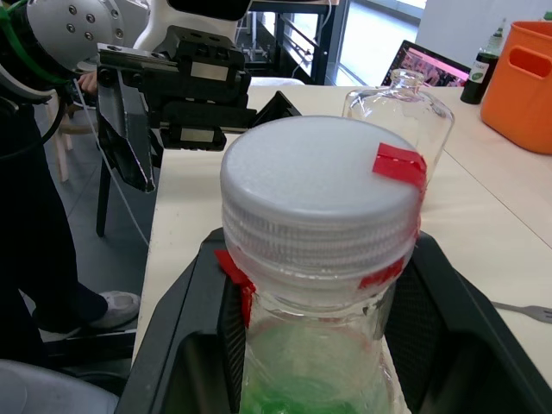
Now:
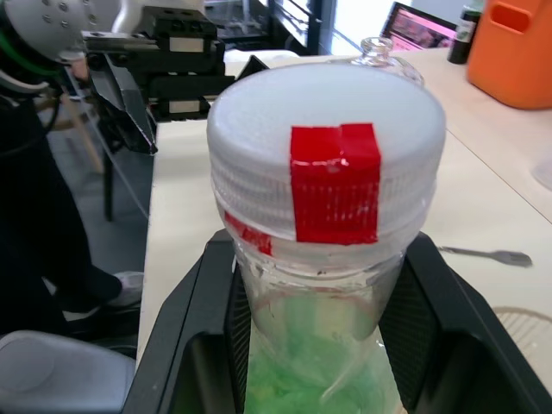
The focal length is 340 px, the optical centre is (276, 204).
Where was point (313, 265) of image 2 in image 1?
moved
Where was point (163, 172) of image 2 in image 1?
[168, 193]
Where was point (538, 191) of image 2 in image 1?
out of view
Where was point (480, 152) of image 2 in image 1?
[500, 194]
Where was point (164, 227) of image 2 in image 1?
[167, 253]
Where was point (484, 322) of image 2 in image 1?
on the gripper
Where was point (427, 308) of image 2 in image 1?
on the gripper
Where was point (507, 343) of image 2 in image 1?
on the gripper
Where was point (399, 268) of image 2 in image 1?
on the gripper
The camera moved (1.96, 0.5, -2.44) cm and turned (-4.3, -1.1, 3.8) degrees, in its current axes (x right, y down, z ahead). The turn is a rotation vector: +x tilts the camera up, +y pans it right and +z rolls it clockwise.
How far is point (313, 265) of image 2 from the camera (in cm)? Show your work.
Match in image 1: it moved, so can't triangulate
Depth ~ 5.7 cm
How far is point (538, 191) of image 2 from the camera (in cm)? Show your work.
Match in image 1: out of view, so can't triangulate
Depth ~ 37.2 cm
